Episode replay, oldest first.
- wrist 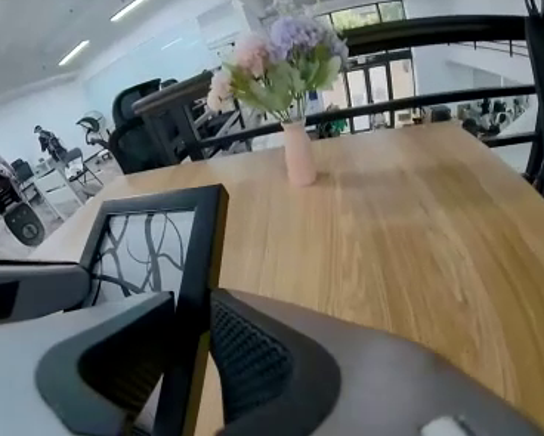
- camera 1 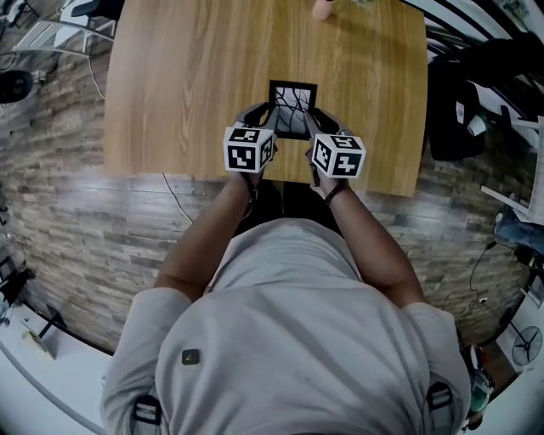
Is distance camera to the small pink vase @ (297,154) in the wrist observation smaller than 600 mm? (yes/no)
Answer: Yes.
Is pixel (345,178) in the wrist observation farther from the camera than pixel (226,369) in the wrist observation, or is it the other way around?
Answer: Pixel (345,178) in the wrist observation.
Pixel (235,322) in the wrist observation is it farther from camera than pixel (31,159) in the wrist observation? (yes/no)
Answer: No.
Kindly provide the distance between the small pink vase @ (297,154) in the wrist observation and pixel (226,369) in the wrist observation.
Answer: 386 mm.
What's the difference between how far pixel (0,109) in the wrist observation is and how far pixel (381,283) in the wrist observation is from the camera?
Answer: 1708 mm.
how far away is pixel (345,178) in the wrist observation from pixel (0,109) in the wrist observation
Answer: 6146 mm.
